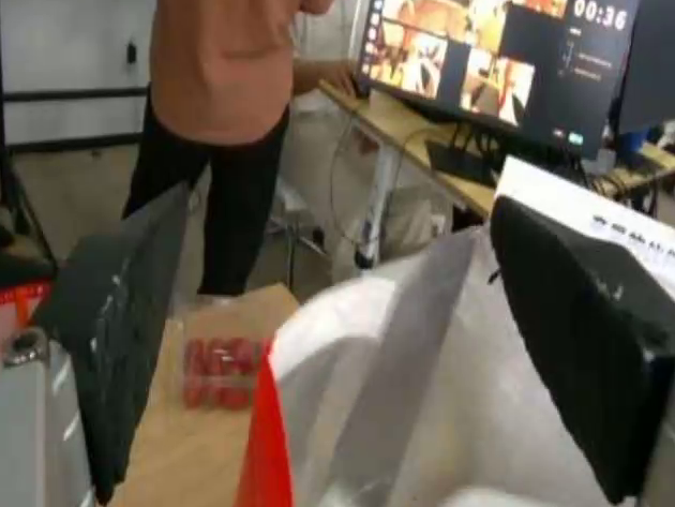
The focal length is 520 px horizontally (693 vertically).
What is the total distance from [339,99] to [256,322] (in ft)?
3.25

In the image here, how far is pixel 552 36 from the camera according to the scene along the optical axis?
4.176ft

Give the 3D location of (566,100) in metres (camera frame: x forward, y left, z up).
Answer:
(1.303, -0.556, 0.282)

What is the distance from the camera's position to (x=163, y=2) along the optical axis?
3.742 ft

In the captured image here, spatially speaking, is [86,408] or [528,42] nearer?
[86,408]

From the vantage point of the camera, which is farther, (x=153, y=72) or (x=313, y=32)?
(x=313, y=32)

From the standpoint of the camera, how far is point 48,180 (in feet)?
8.11

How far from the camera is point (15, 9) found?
2.28 meters

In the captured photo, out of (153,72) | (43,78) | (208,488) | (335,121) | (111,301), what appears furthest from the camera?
(43,78)

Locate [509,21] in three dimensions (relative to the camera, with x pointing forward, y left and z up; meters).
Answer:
(1.269, -0.412, 0.419)

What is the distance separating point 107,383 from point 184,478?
47.8cm

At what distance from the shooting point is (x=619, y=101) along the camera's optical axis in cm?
155.0

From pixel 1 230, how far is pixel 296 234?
45.83 inches

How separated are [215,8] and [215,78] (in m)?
0.12

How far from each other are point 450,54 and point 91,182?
1993 millimetres

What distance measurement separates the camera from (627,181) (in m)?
1.62

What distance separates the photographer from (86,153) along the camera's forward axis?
2.76 metres

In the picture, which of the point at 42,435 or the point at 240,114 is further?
the point at 240,114

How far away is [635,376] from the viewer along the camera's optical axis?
0.306 feet

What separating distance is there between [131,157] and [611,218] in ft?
9.36

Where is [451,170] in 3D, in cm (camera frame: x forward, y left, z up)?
(134.0, -28.7, 15.8)

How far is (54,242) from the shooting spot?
214.6 cm

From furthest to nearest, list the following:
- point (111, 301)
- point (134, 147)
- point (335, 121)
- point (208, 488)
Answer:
point (134, 147) → point (335, 121) → point (208, 488) → point (111, 301)
